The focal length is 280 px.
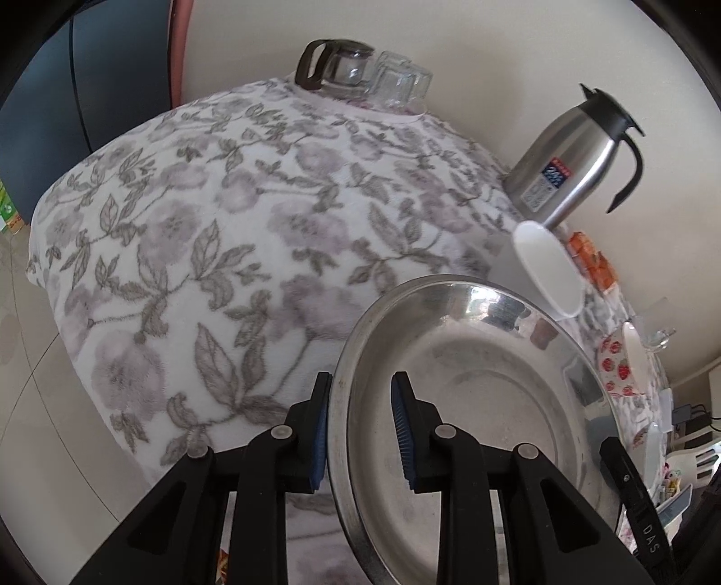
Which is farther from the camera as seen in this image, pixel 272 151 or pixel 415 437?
pixel 272 151

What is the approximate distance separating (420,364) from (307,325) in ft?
0.284

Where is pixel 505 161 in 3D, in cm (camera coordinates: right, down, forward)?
(31.2, -31.5, 46.7)

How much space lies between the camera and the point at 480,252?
28.8cm

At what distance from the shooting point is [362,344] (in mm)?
121

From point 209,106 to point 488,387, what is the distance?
506 mm

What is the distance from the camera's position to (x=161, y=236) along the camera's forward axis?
19.2 cm

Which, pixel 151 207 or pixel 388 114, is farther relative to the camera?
pixel 388 114

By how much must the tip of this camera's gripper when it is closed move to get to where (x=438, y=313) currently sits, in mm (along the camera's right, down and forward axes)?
(50, -32, 38)

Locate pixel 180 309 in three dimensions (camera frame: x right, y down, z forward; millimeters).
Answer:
(-133, 0, 174)

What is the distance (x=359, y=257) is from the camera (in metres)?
0.237

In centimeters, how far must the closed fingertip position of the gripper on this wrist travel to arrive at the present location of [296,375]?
6.6

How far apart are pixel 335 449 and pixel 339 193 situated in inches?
9.63

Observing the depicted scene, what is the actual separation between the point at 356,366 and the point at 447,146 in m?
0.449

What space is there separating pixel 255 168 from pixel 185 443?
10.46 inches

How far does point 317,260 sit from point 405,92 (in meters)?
0.394

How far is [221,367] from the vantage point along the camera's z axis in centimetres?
16.7

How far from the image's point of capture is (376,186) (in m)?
0.283

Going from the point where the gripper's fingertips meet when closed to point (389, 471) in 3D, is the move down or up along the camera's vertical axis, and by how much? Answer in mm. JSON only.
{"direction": "down", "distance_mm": 46}

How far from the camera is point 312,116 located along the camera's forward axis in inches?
13.15

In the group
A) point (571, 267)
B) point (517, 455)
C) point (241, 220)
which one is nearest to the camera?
point (517, 455)

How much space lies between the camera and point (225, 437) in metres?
0.148

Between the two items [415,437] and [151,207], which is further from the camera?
[151,207]

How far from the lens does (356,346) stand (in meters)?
0.120

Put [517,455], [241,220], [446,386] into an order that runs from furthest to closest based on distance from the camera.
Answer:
[241,220] → [446,386] → [517,455]

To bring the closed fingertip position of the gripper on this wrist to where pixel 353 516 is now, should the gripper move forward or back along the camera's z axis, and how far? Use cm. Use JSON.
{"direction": "back", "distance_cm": 5.6}

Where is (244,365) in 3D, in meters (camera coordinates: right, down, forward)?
(-0.077, 0.038, 0.173)
